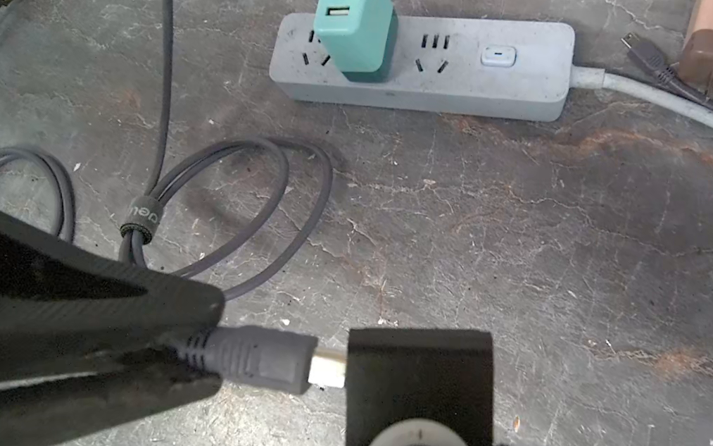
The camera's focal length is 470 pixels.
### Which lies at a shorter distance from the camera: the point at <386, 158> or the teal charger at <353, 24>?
The teal charger at <353, 24>

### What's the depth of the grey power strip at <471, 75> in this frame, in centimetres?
About 25.1 centimetres

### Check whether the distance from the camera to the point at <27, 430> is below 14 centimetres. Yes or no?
Yes

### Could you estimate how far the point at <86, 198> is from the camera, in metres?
About 0.353 metres

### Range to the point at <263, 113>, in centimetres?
About 32.3 centimetres

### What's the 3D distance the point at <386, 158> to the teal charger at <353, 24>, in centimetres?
About 8.1 centimetres

